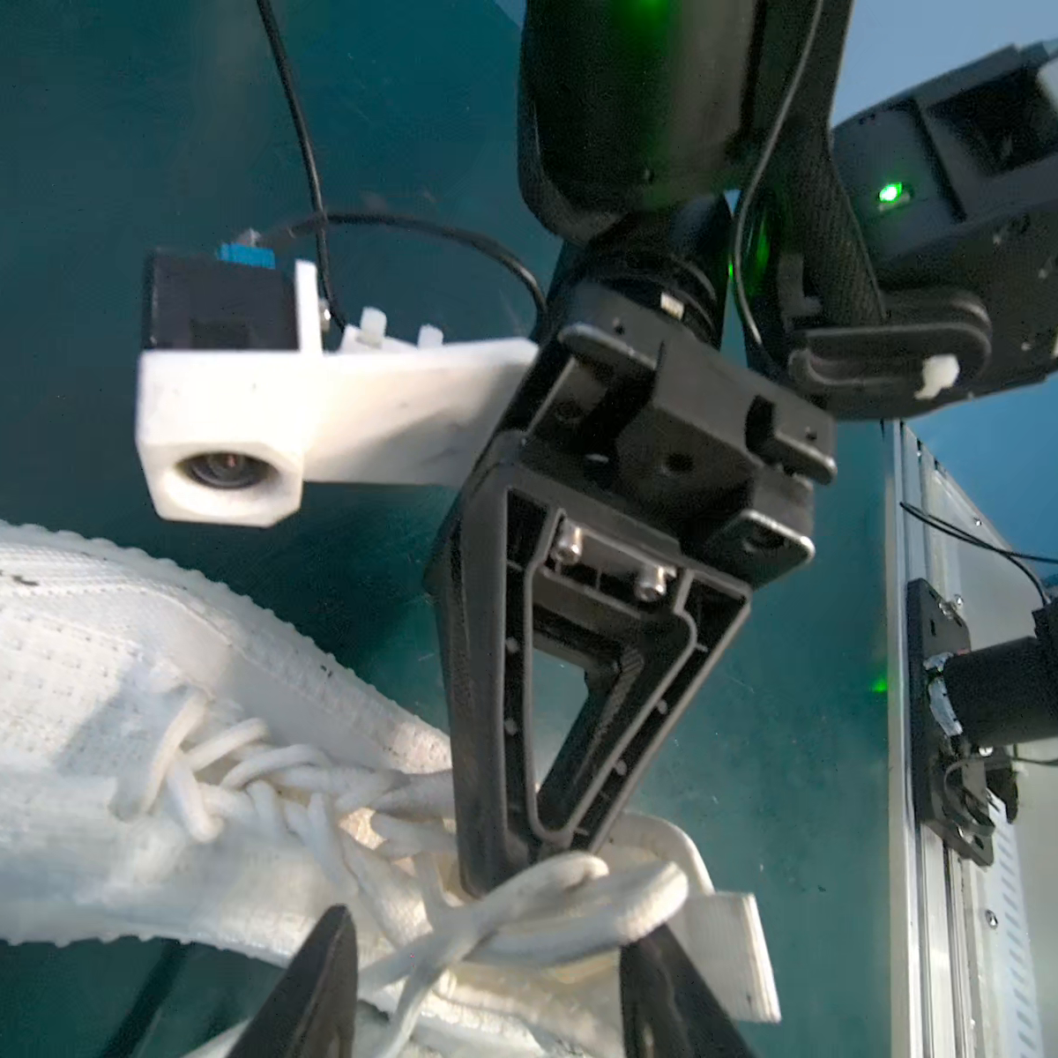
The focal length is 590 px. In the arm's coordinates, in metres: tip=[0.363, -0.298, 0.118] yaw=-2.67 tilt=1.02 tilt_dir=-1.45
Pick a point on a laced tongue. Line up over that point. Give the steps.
Laced tongue: pixel (542, 935)
Going straight down, the gripper lands at: (373, 912)
Error right in the picture ≈ 0.013 m
Error up in the picture ≈ -0.002 m
Picture right, in the arm's axes = (cos(yaw), sin(yaw)) = (cos(-2.67), sin(-2.67)) = (-0.891, -0.454)
Picture up, in the arm's axes = (-sin(yaw), cos(yaw)) = (0.454, -0.891)
Move = error right × picture right + error up × picture up = 0.013 × (-0.891, -0.454) + (-0.002) × (0.454, -0.891) = (-0.012, -0.004) m
Goal = tip + move = (0.363, -0.298) + (-0.012, -0.004) = (0.351, -0.302) m
Distance to move = √((-0.012)² + (-0.004)²) = 0.013 m
Lined up already (within 0.02 m)? 0.013 < 0.02, so yes
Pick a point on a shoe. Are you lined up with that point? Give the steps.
Shoe: pixel (14, 721)
Going straight down, the gripper lands at: (373, 912)
Error right in the picture ≈ -0.080 m
Error up in the picture ≈ 0.037 m
Picture right, in the arm's axes = (cos(yaw), sin(yaw)) = (cos(-2.67), sin(-2.67)) = (-0.891, -0.454)
Picture up, in the arm's axes = (-sin(yaw), cos(yaw)) = (0.454, -0.891)
Move = error right × picture right + error up × picture up = -0.080 × (-0.891, -0.454) + 0.037 × (0.454, -0.891) = (0.088, 0.003) m
Goal = tip + move = (0.363, -0.298) + (0.088, 0.003) = (0.451, -0.295) m
Distance to move = √(0.088² + 0.003²) = 0.088 m
Lined up (within 0.02 m)? 0.088 ≥ 0.02, so no
